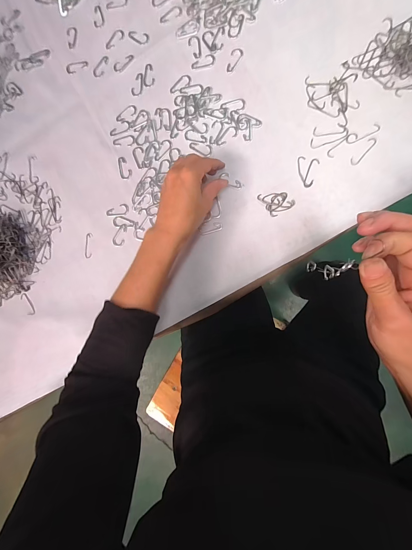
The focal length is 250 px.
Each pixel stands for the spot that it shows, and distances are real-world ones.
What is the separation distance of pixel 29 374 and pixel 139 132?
0.425 meters

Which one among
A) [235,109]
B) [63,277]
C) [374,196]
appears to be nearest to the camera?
[374,196]

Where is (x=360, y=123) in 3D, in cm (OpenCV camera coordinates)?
(21.4, -20.8, 34.9)

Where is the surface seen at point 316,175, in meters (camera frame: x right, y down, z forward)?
(0.155, -0.139, 0.356)

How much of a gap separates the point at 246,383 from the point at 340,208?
0.279 meters

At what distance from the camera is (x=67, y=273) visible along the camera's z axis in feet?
1.348

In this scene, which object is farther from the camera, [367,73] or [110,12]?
[110,12]

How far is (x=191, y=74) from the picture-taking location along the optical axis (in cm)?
38.7

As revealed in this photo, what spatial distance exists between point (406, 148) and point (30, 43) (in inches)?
24.19

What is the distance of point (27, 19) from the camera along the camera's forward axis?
42.7cm

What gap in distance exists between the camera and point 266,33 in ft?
1.208

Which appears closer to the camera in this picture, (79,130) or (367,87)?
(367,87)

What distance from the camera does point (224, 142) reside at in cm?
37.9

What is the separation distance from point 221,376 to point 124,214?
291mm

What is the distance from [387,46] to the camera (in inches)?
13.54

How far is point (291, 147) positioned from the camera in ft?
1.185

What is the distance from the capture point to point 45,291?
41.7 cm

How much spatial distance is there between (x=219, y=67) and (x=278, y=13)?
0.108m

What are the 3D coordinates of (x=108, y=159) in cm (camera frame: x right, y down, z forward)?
(-15.6, -18.5, 40.4)

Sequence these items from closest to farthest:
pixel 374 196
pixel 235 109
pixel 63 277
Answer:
pixel 374 196, pixel 235 109, pixel 63 277

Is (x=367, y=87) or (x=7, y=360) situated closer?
(x=367, y=87)

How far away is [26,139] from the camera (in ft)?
1.400

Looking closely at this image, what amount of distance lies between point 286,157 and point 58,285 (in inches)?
16.00
